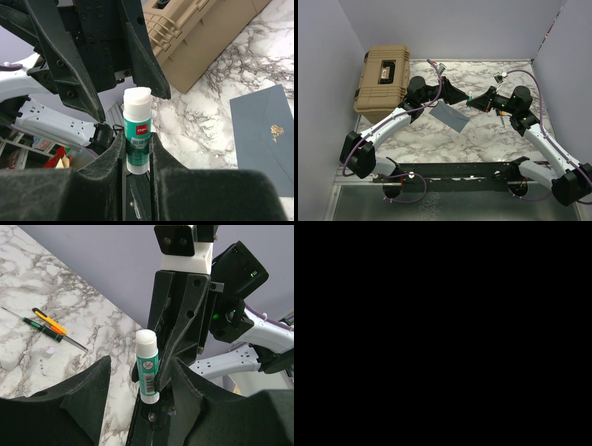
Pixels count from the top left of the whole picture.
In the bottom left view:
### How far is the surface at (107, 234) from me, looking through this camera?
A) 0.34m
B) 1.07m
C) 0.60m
C) 0.60m

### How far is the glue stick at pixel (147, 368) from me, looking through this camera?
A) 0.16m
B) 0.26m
A) 0.16m

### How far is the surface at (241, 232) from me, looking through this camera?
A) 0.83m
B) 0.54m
B) 0.54m

